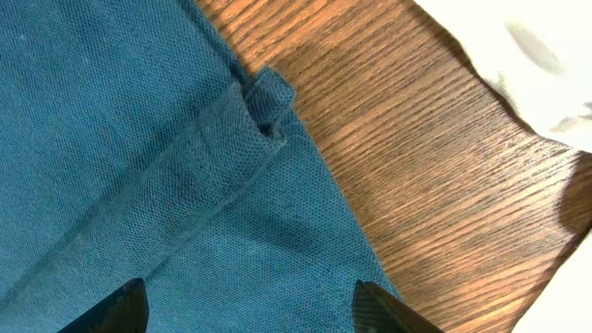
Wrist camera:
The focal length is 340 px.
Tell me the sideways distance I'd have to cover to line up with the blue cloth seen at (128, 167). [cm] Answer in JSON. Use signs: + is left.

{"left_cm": 5.0}

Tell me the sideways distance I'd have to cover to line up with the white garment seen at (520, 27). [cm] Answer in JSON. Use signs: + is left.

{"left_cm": -7.4}

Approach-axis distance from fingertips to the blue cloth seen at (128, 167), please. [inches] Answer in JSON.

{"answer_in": 1.8}

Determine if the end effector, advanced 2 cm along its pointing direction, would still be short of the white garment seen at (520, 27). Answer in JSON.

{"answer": true}

